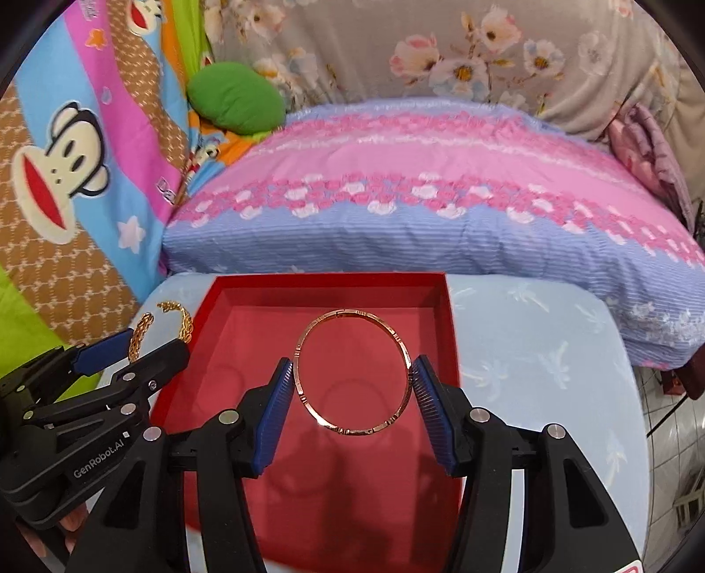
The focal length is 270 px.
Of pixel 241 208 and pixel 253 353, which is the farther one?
pixel 241 208

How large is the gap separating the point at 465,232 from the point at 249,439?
0.310m

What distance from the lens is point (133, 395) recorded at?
0.082 metres

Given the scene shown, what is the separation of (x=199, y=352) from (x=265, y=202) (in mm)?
256

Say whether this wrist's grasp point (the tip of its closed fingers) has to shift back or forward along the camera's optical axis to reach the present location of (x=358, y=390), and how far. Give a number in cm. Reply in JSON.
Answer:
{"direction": "forward", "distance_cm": 9.5}

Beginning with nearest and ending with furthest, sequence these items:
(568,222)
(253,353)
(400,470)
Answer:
(400,470), (253,353), (568,222)

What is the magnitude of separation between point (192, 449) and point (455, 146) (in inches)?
24.94

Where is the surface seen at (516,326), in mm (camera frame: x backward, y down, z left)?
(-240, 30, -164)

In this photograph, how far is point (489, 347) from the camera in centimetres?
23.1

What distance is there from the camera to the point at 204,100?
1.743 ft

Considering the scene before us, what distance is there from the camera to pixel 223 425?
6.8 centimetres

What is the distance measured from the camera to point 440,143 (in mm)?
514

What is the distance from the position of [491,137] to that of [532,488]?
2.443 feet

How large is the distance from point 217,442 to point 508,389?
0.738 ft

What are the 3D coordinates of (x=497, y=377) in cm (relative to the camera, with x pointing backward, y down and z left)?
(-21.0, 7.1, -12.7)

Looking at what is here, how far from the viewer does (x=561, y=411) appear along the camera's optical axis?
0.569ft

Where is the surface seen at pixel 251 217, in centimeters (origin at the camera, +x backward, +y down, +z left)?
(-37.4, -11.7, 15.2)

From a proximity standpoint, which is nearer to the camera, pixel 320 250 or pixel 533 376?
pixel 533 376

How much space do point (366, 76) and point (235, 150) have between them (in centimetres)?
56.2

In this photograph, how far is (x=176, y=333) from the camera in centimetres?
29.4

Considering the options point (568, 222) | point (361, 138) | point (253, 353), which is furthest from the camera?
point (361, 138)

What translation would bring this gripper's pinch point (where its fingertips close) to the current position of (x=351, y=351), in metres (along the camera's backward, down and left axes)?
(-0.122, 0.014, 0.003)

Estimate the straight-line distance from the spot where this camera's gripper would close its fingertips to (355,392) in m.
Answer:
0.105

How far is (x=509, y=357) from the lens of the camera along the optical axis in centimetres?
22.0

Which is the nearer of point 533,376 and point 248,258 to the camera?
point 533,376

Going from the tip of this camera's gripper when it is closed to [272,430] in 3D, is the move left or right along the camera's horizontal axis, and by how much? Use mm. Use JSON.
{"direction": "left", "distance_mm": 27}

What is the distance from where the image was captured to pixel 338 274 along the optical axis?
0.254m
